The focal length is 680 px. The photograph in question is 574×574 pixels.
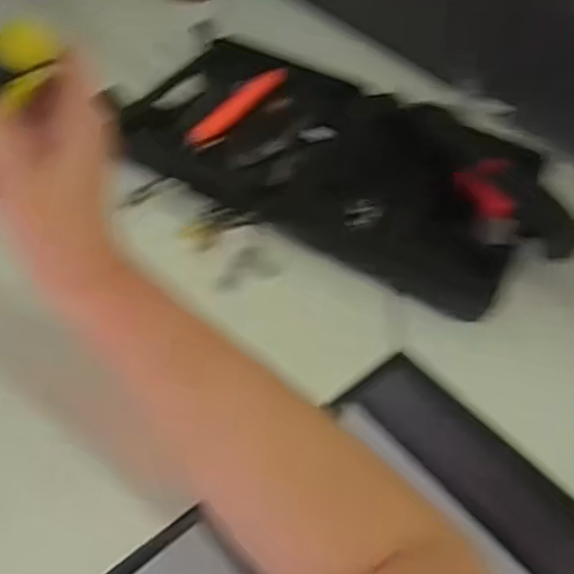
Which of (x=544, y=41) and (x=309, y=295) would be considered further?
(x=544, y=41)

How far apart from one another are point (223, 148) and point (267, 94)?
0.081 m

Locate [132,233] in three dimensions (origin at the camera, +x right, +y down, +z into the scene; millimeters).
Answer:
(-117, -40, 505)

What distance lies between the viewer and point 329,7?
741mm

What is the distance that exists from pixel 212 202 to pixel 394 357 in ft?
0.602

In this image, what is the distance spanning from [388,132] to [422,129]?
0.029m

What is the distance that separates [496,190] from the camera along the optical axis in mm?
519

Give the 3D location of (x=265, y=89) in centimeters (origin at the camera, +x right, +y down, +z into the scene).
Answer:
(-2.0, -18.3, 61.2)

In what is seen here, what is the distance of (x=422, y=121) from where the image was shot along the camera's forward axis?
602 millimetres

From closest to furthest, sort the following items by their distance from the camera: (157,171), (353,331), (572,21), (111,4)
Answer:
(353,331) → (157,171) → (572,21) → (111,4)

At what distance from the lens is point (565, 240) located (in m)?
0.494

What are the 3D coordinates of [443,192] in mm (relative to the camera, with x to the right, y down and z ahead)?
(126, -78, 559)

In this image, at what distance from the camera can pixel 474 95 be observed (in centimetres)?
68.6

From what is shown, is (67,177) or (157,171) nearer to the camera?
(67,177)

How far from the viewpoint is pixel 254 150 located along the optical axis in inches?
22.50

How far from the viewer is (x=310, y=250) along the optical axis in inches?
20.47

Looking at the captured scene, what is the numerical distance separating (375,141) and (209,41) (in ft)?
0.677

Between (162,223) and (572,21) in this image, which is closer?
(162,223)

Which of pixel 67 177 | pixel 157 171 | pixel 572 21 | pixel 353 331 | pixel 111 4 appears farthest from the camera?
pixel 111 4

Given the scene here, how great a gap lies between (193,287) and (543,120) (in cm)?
38.4

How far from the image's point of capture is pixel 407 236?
1.792 feet

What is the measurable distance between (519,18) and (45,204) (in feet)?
1.768

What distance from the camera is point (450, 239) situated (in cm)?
54.0
